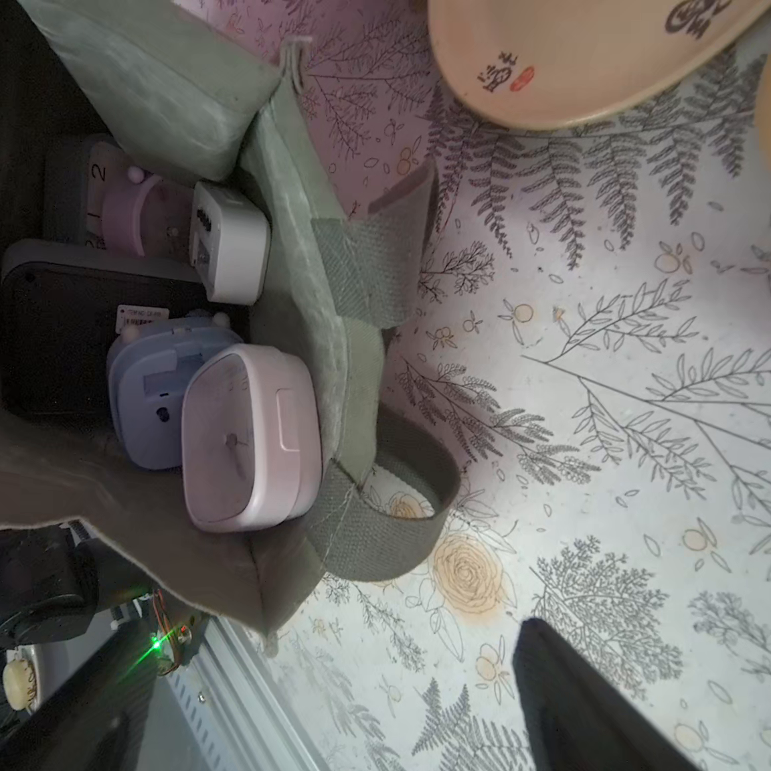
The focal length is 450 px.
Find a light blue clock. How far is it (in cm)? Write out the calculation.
Location: (143, 390)
Endpoints: (124, 449), (194, 312)
Span in pixels = √((194 - 124)² + (449 - 312)²) = 154 px
True span ≈ 8.2 cm
Distance = focal length · true span / span in pixels = 450 · 8.2 / 154 = 24.0 cm
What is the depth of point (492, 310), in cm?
22.3
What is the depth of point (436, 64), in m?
0.241
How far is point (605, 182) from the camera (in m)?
0.189
